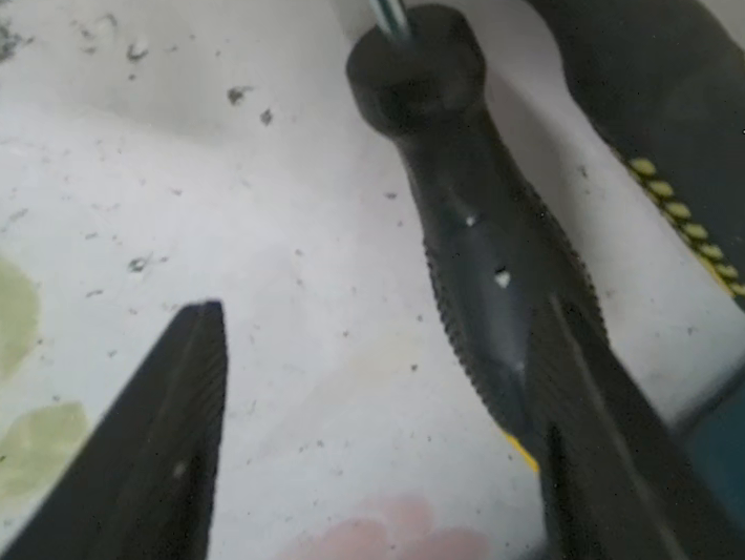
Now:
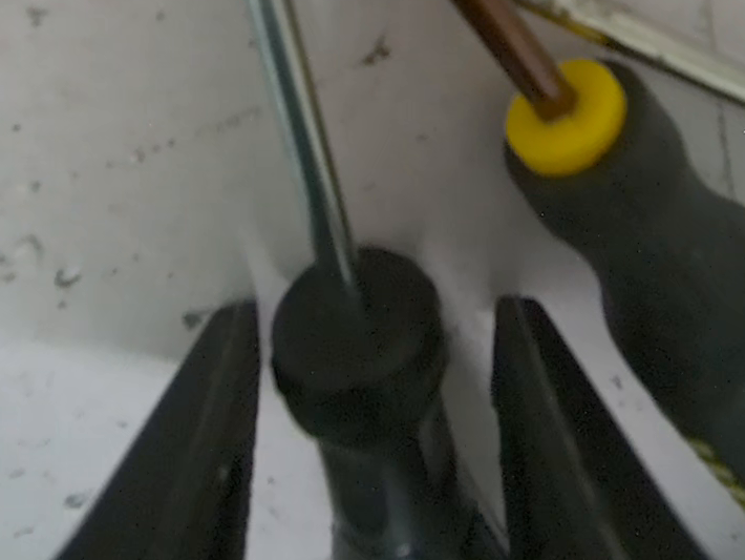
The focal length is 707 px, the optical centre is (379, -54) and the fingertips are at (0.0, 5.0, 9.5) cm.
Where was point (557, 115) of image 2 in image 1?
out of view
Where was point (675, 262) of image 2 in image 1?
out of view
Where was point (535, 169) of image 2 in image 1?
out of view
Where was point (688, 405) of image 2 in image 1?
[628, 123]
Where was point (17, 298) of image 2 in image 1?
[96, 70]
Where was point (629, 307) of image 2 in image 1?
[578, 50]
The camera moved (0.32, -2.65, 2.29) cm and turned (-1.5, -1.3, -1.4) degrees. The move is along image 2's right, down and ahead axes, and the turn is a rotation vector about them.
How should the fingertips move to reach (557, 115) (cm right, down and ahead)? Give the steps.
Same point in image 1: out of view, so can't triangulate
Estimated depth ≈ 8.1 cm
Right of the camera ≈ 2.0 cm
Down from the camera ≈ 1.8 cm
Offset = (right, down, depth) − fingertips = (2.0, 1.8, 8.1) − (0.0, 5.0, 9.5) = (2.0, -3.2, -1.4) cm
Would closing now pinch that exact spot? no
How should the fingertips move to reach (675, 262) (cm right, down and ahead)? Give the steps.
Same point in image 1: out of view, so can't triangulate
Estimated depth ≈ 7.9 cm
Right of the camera ≈ 3.3 cm
Down from the camera ≈ 3.3 cm
Offset = (right, down, depth) − fingertips = (3.3, 3.3, 7.9) − (0.0, 5.0, 9.5) = (3.3, -1.7, -1.6) cm
Would closing now pinch that exact spot? no
